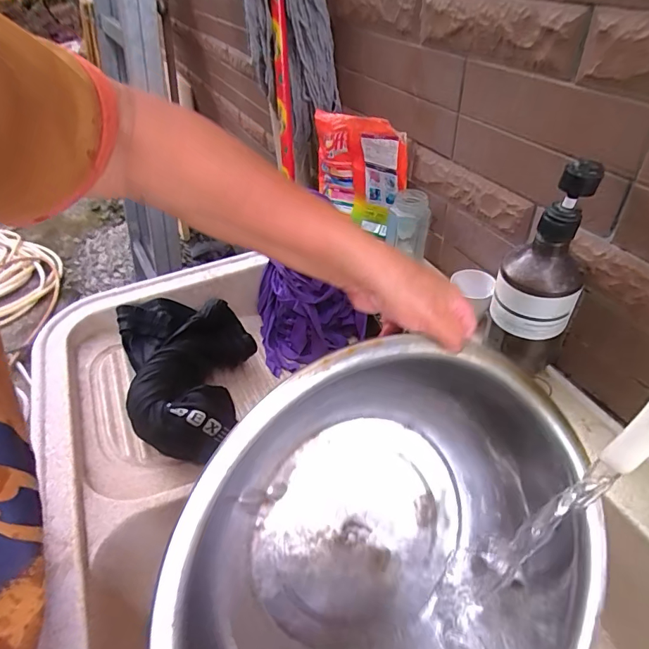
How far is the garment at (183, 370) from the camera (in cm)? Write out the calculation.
Opposite edges: (186, 305), (187, 462)
True size ≈ 21.7 cm
Size in pixels = √((187 − 186)² + (462 − 305)²) = 157 px
Focal length ≈ 430 px
Distance = focal length × true size ÷ size in pixels = 430 × 21.7 ÷ 157 = 59.4 cm
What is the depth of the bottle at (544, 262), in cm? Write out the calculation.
Opposite edges: (596, 161), (514, 362)
True size ≈ 22.9 cm
Size in pixels = √((596 − 514)² + (362 − 161)²) = 217 px
Distance = focal length × true size ÷ size in pixels = 430 × 22.9 ÷ 217 = 45.4 cm
